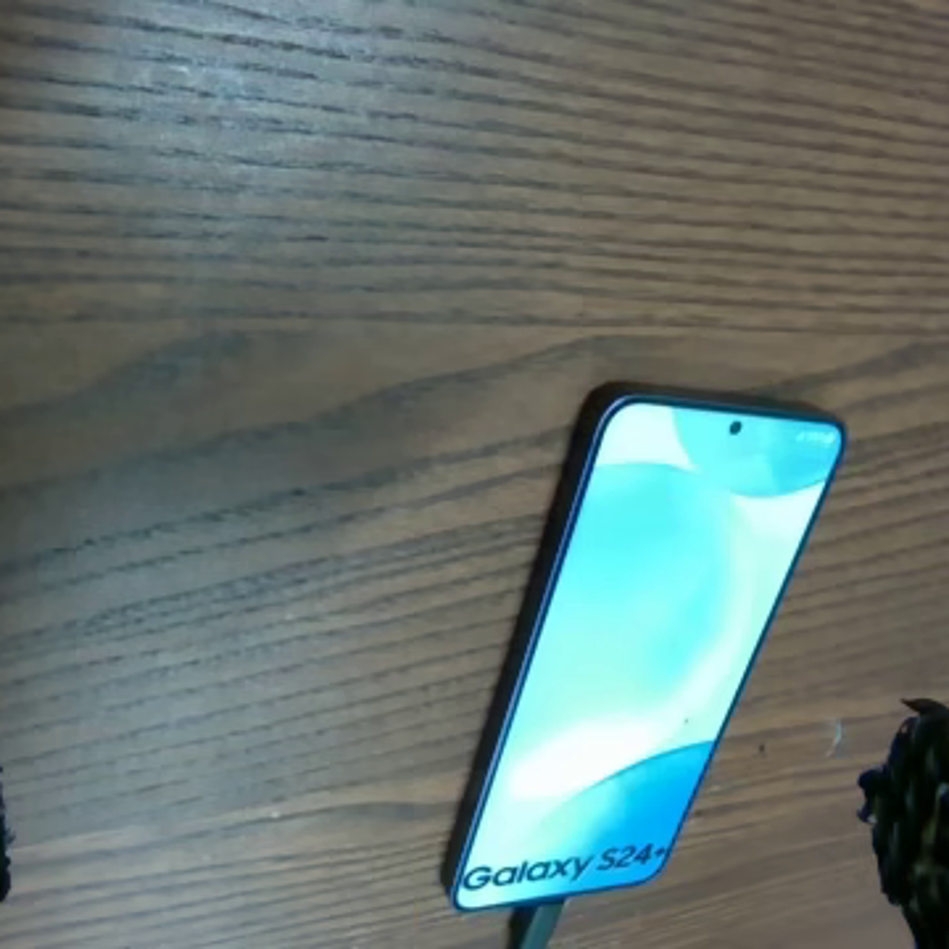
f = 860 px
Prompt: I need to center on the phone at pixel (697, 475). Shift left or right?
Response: right

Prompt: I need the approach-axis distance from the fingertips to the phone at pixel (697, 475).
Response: 11.3 cm

